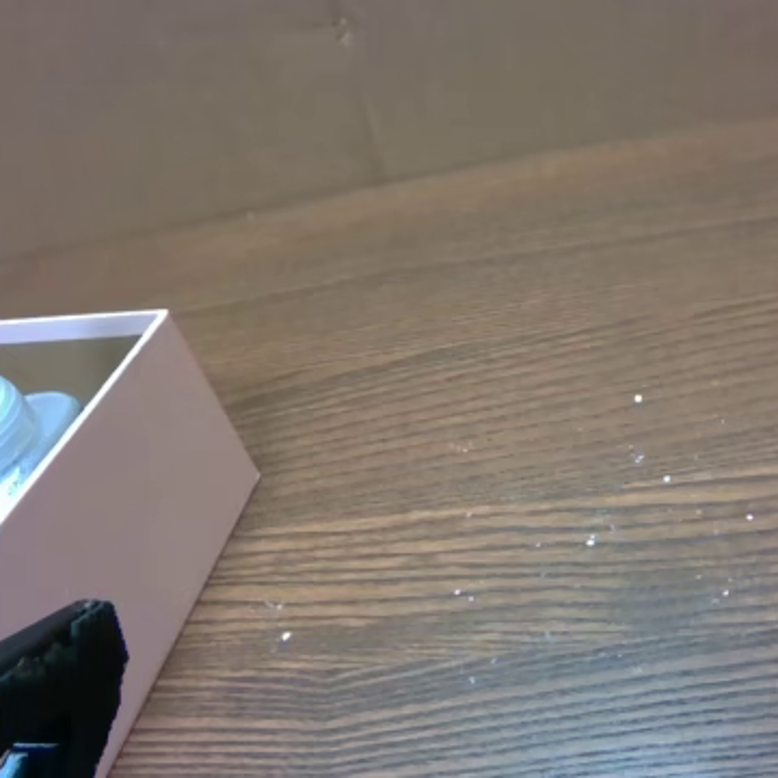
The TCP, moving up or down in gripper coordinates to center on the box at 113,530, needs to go 8.6 centimeters down.
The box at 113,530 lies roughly 20.7 centimeters from the fingertips.
